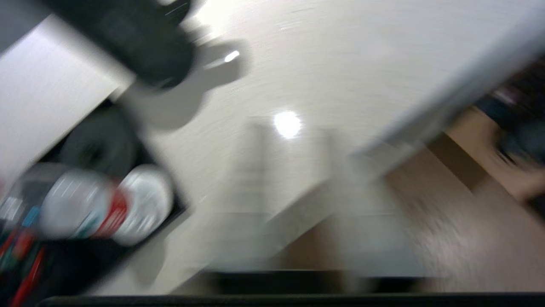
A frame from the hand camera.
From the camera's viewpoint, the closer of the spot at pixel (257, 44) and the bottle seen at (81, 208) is the bottle seen at (81, 208).
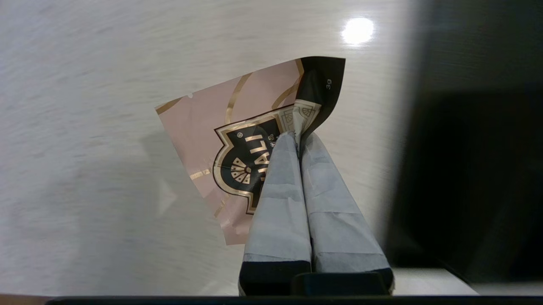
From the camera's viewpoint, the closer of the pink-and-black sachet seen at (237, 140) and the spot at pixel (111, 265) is the pink-and-black sachet seen at (237, 140).
